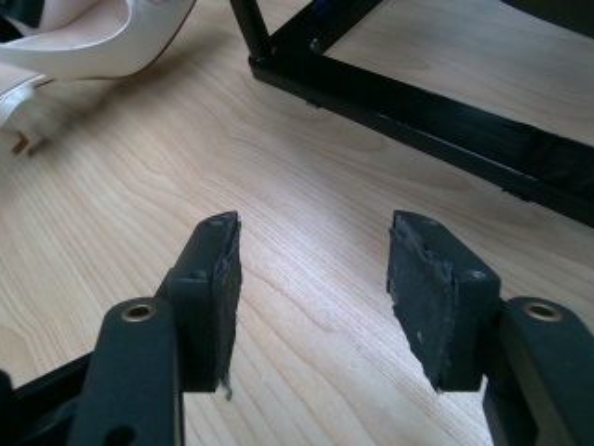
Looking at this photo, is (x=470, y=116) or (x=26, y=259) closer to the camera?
(x=470, y=116)

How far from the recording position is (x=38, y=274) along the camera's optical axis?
0.797 feet

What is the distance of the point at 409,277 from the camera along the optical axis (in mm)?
91

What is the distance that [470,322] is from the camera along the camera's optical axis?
7.4 cm

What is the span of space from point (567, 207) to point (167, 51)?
32.1cm

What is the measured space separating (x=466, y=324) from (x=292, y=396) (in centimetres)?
10.8

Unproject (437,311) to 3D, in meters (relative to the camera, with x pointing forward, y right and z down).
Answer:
(0.078, 0.027, 0.017)

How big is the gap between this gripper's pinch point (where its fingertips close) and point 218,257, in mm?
41

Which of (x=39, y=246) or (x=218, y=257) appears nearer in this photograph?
(x=218, y=257)

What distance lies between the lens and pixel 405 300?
0.095 m

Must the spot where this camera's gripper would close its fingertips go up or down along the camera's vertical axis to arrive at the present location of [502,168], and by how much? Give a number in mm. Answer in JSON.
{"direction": "up", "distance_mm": 31}

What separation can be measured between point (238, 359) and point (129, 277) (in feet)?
0.281

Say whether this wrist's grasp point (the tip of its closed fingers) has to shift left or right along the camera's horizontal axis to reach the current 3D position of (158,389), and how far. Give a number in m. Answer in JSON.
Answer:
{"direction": "left", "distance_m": 0.023}

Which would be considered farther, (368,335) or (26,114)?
(26,114)

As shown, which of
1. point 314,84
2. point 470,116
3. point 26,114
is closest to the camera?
point 470,116

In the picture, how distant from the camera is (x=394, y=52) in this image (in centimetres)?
26.0

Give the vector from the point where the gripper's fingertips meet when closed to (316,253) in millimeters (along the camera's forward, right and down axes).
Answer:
(84, 4, 8)

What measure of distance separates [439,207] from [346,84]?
9.5cm

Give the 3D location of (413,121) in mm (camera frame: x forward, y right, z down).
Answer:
(208, 59, -52)

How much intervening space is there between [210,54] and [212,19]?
56 millimetres

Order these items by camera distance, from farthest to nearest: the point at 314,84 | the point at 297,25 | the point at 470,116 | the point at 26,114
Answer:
the point at 26,114 → the point at 297,25 → the point at 314,84 → the point at 470,116

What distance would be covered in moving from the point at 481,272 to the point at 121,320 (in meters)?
0.062

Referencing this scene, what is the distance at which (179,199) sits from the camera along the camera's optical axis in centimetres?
24.4

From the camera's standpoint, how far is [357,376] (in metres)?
0.161

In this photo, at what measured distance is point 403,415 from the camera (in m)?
0.149

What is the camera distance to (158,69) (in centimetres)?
33.6

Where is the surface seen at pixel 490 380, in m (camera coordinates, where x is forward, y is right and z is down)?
(0.072, 0.034, 0.028)
